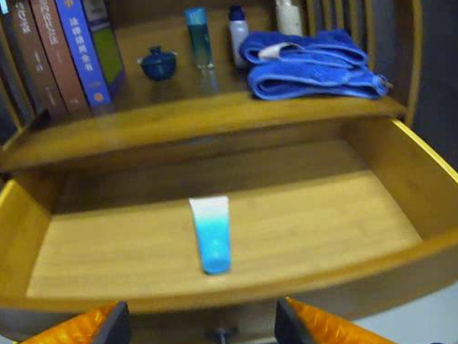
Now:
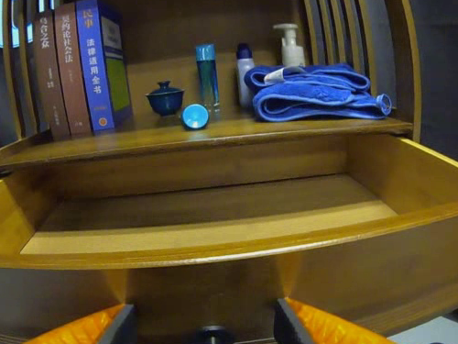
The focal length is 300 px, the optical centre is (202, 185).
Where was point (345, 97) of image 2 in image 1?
[341, 77]
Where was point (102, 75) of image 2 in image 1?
[91, 52]
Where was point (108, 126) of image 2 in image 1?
[104, 100]
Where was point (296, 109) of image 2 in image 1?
[291, 87]
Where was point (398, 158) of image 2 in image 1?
[392, 140]
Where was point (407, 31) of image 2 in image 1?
[411, 17]
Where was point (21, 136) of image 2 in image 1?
[19, 123]
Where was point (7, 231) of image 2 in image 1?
[28, 228]
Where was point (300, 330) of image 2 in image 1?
on the gripper
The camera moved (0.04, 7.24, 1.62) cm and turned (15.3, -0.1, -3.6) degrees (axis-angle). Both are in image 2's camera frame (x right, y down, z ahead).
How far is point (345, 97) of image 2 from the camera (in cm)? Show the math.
Match in image 1: (341, 77)
Lens distortion: too large to triangulate
Depth ≈ 31.7 cm
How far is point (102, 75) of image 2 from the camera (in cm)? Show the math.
Match in image 1: (91, 52)
Lens distortion: too large to triangulate
Depth ≈ 44.4 cm
